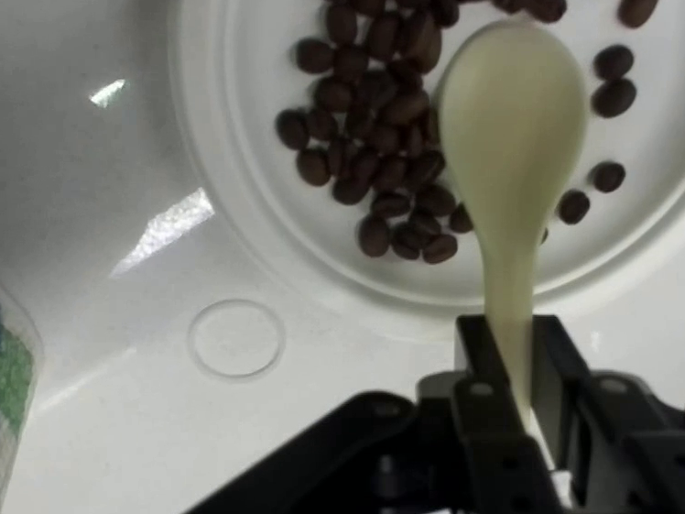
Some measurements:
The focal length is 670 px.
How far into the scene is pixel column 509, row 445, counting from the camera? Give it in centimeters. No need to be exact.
Approximately 10 cm.

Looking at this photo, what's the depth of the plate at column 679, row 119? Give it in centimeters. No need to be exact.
18 cm from the camera.

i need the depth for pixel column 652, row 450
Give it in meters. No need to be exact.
I'd say 0.10 m.

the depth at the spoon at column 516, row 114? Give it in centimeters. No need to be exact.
I'd say 17 cm.

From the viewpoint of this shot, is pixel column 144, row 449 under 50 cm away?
yes

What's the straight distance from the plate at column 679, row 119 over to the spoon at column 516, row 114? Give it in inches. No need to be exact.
About 2 in apart.

